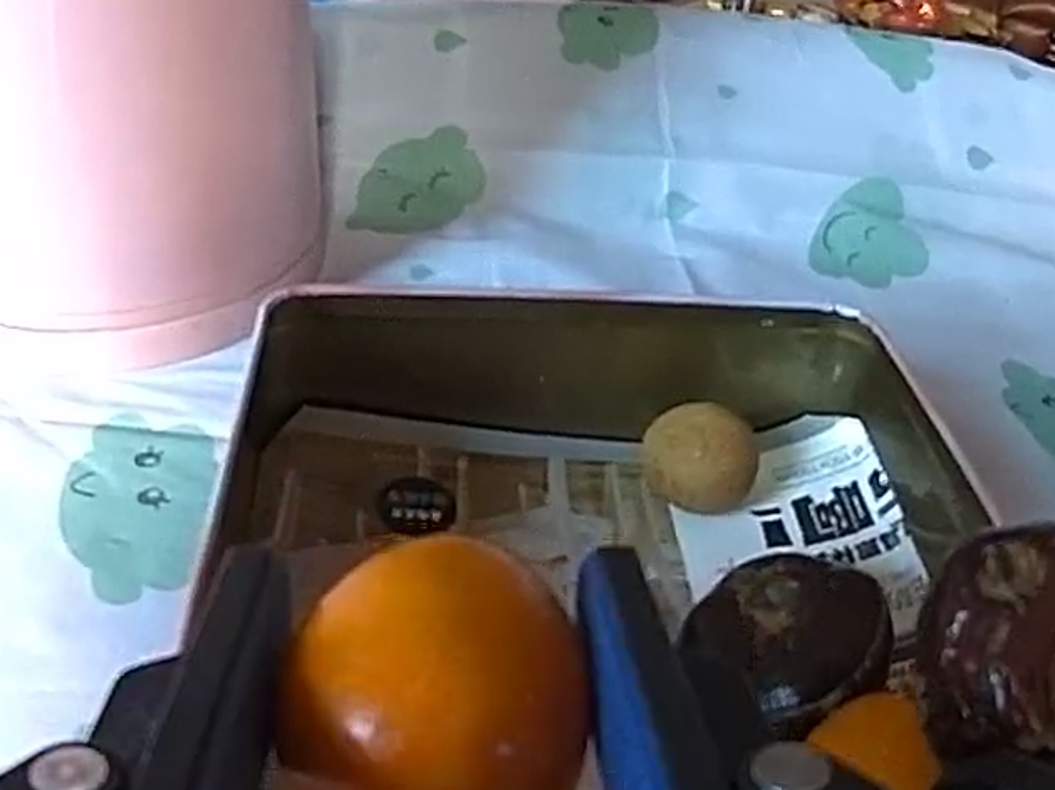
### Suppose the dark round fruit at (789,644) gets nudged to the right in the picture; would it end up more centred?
no

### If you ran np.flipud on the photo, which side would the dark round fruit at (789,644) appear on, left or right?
right

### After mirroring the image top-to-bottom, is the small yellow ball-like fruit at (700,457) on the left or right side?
right

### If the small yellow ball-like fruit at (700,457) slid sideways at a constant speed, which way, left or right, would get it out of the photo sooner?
right

